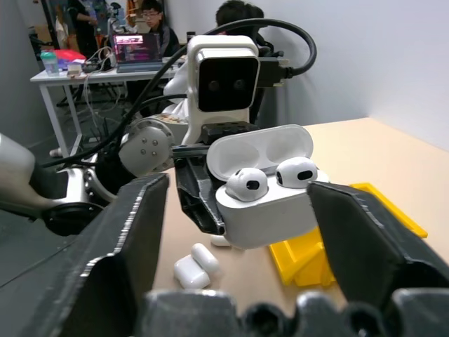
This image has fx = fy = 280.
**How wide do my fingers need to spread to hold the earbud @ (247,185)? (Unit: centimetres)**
To grasp the earbud @ (247,185), the gripper must open about 1.8 cm.

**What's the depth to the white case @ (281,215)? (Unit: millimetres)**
Looking through the camera, the white case @ (281,215) is about 124 mm away.

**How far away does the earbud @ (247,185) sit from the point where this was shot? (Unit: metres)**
The earbud @ (247,185) appears at a camera distance of 0.119 m.

